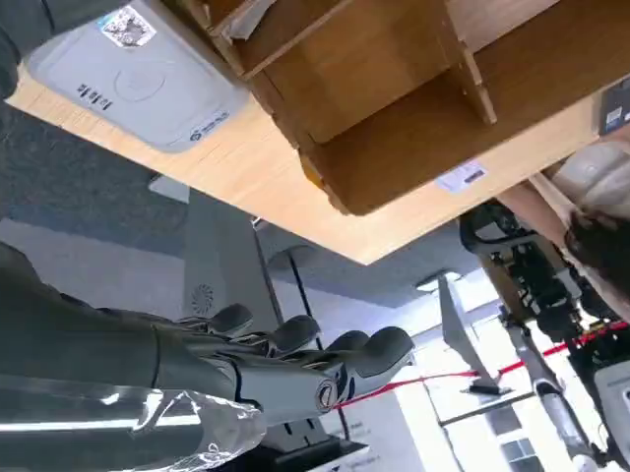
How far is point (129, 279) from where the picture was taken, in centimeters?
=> Its depth is about 196.6cm.
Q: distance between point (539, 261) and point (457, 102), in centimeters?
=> I'd say 185.7cm.
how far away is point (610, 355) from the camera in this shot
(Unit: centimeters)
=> 167.6cm from the camera.
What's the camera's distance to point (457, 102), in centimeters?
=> Around 26.7cm.
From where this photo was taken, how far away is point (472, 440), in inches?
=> Depth: 205.0in.
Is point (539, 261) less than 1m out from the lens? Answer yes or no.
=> no
